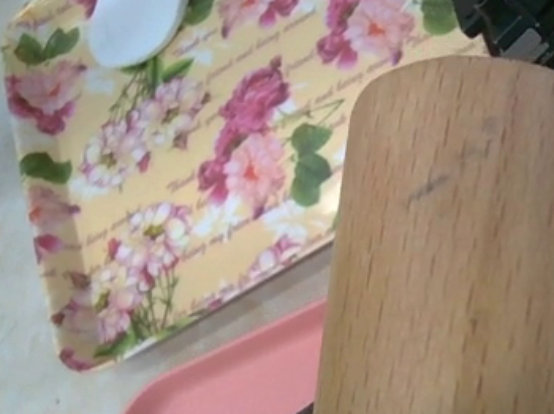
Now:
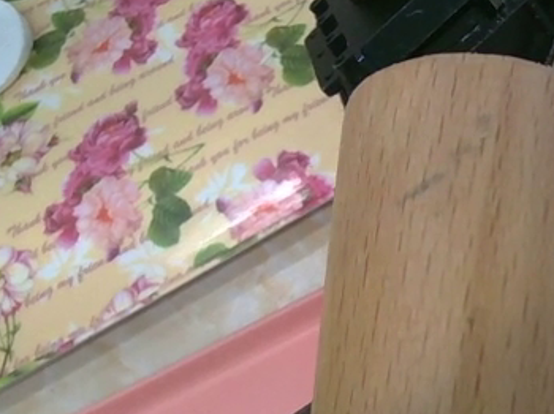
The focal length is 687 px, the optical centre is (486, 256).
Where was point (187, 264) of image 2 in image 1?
[326, 225]
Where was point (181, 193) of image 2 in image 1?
[321, 151]
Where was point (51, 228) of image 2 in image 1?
[204, 185]
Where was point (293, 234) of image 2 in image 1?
hidden
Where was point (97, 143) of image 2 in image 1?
[244, 99]
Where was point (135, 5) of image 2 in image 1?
out of view
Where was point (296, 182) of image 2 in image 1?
hidden
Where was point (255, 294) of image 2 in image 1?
hidden
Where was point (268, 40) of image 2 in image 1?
out of view
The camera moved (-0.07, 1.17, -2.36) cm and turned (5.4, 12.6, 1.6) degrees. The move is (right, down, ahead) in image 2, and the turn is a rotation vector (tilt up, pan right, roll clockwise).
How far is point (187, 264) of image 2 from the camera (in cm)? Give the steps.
Same point in image 1: (326, 225)
Lens distortion: small
Without the rotation = (326, 225) rotated by (-5.4, -12.6, -1.6) degrees = (155, 297)
Parallax in y = 297 - 264 = 33 px
Pixels from centre = 297 - 256 = 41 px
Depth = (focal length · move down - pixels from centre · move ahead) / parallax = (687 · 1.17 - 41 · (-2.36)) / 33 = (803.79 - (-96.76)) / 33 = 900.55 / 33 = 27.3 cm
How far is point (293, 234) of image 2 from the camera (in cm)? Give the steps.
Same point in image 1: hidden, so can't triangulate
Depth ≈ 28.0 cm
